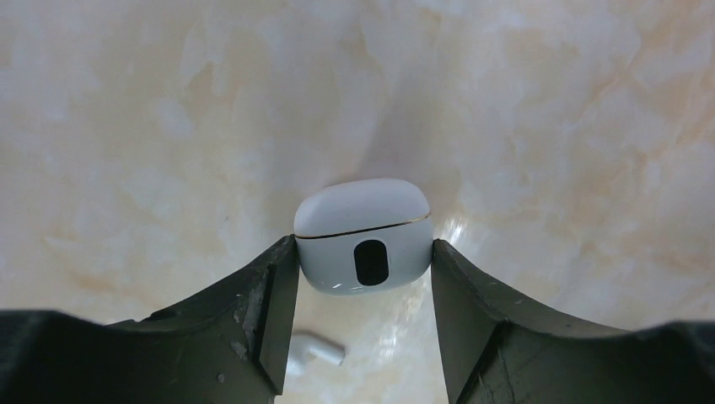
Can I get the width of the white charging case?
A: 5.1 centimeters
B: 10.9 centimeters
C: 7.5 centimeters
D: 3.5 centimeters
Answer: A
